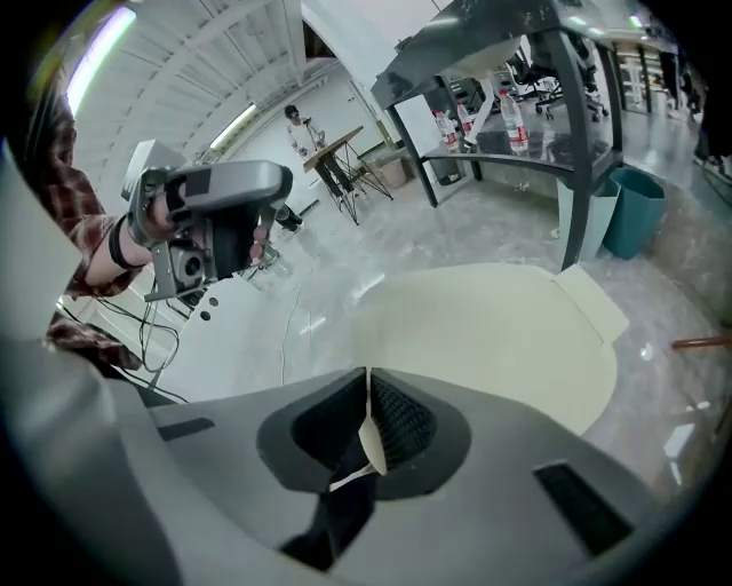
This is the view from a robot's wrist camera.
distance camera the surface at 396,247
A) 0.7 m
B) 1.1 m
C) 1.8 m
B)
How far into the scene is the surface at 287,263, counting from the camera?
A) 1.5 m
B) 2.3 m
B)
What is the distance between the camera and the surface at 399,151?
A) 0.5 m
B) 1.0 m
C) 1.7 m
C)
